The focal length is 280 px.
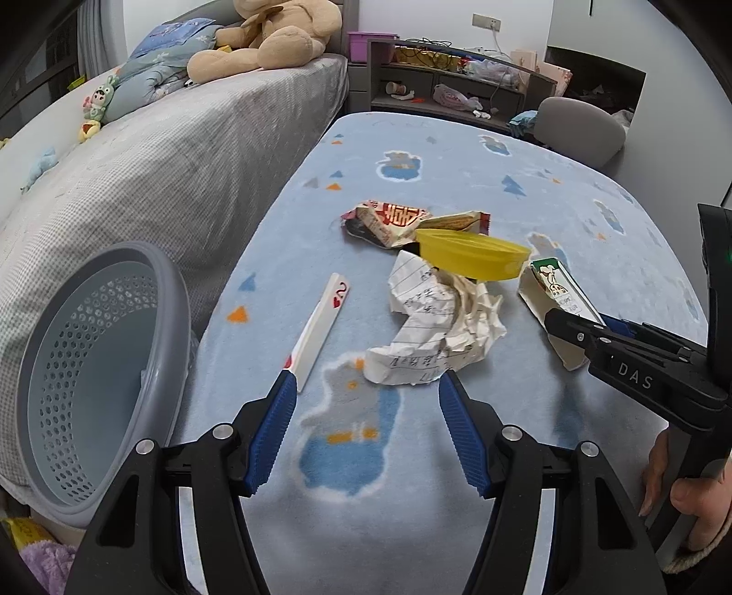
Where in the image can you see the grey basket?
(96, 366)

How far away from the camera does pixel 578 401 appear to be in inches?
6.02

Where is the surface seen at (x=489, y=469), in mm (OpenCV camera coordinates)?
(33, 43, 63)

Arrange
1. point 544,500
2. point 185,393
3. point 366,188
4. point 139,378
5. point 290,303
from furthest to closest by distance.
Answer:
point 139,378 → point 366,188 → point 290,303 → point 185,393 → point 544,500

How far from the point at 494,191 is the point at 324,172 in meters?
0.203

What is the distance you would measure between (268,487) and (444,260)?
0.531ft

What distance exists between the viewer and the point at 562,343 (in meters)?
0.167

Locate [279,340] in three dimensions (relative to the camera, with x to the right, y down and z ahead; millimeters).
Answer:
(-57, 18, 176)

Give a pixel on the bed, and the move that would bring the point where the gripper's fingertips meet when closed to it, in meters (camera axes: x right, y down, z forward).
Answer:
[160,160], offset (-0.335, -0.281, 0.183)

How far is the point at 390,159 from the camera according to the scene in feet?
1.052

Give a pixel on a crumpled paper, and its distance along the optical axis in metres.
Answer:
[439, 330], 0.149 metres

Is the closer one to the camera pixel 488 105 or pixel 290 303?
pixel 290 303

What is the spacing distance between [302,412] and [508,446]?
0.116 meters

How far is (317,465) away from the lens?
0.134 meters

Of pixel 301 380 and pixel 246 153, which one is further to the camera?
pixel 246 153

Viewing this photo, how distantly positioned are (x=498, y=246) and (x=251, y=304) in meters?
0.173

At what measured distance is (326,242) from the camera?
227 millimetres

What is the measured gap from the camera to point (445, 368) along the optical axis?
6.24 inches

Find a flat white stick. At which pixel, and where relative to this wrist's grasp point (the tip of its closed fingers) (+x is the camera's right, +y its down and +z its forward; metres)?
(320, 330), offset (-0.030, -0.023, 0.046)

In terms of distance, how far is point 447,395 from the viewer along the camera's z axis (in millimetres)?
106

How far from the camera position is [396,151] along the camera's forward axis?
1.106 ft
